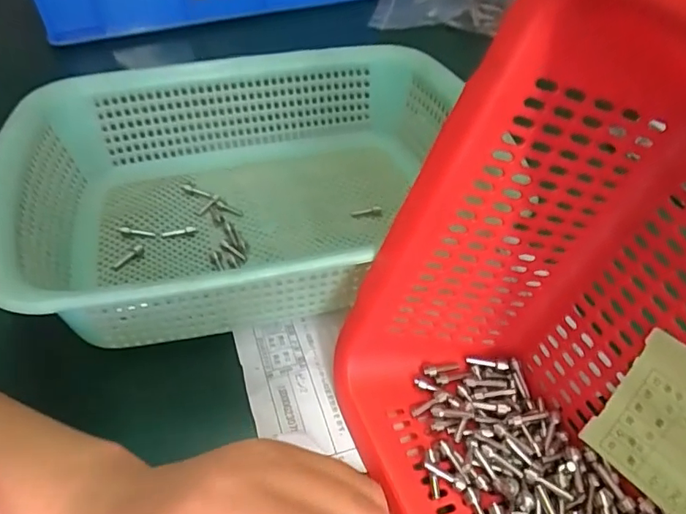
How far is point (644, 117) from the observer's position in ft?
0.704

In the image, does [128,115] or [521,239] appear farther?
[128,115]

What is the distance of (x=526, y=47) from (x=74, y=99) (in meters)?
0.302

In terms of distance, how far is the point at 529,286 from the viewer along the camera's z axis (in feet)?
0.887

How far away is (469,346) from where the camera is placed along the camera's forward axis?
0.293m

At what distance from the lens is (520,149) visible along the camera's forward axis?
0.698ft

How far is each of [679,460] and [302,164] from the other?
31.6 centimetres

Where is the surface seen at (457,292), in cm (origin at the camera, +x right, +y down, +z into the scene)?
(5.7, 1.8, 26.2)

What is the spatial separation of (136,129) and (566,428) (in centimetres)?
34.6

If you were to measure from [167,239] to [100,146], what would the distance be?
88 millimetres

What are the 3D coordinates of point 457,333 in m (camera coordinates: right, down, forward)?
(0.062, 0.042, 0.286)

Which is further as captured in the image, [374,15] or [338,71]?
[374,15]

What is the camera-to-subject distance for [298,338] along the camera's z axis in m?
0.318

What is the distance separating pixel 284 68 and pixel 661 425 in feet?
1.086

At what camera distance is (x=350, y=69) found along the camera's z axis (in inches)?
16.22

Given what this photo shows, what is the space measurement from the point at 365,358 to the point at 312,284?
0.049 m

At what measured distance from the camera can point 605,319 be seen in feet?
0.838

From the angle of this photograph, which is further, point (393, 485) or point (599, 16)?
point (393, 485)

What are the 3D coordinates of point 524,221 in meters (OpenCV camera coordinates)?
(0.082, -0.016, 0.240)

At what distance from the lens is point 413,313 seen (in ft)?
0.870

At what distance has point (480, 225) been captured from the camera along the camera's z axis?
236 millimetres

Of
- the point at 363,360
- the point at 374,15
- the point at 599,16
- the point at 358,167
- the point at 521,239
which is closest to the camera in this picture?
the point at 599,16

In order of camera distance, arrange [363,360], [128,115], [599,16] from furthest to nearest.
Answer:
[128,115], [363,360], [599,16]
